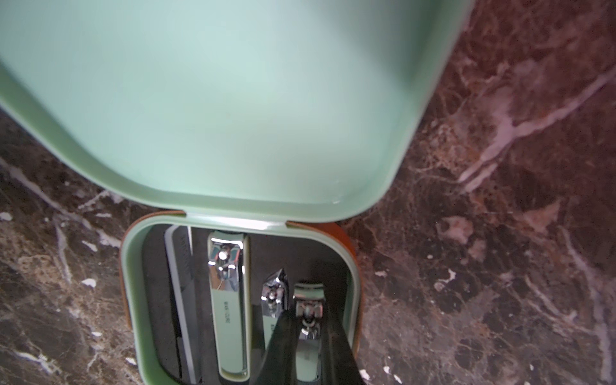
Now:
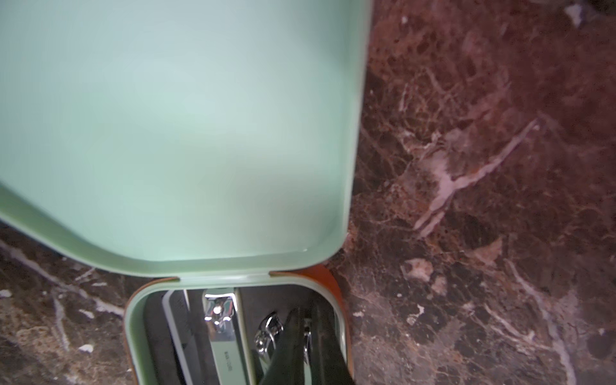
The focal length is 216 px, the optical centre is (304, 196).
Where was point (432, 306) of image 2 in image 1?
[464, 272]
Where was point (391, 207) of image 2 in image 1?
[435, 153]
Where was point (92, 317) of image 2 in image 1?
[96, 250]
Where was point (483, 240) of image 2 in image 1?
[538, 202]
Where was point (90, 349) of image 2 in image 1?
[93, 284]
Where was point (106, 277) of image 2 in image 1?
[111, 207]
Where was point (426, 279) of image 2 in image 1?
[464, 241]
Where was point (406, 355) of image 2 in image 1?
[428, 322]
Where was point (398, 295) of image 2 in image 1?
[429, 256]
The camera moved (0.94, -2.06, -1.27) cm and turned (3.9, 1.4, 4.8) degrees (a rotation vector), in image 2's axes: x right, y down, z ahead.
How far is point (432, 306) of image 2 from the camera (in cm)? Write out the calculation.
Same point in image 1: (464, 272)
Lens distortion: small, but non-square pixels can throw off triangulation
Depth ≈ 11.8 cm
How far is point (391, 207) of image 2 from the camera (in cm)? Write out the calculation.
Same point in image 1: (435, 153)
Lens distortion: small
With the camera's turn undone = (435, 153) rotated by (-3.9, -1.4, -4.8) degrees = (423, 158)
Disparity in y = 158 − 207 = -49 px
Pixels from centre = 158 − 196 = -38 px
Depth = (focal length × move down − pixels from centre × move ahead) / disparity = (216 × (-2.06) − (-38) × (-1.27)) / (-49) = (-444.96 − 48.26) / (-49) = -493.22 / (-49) = 10.1 cm
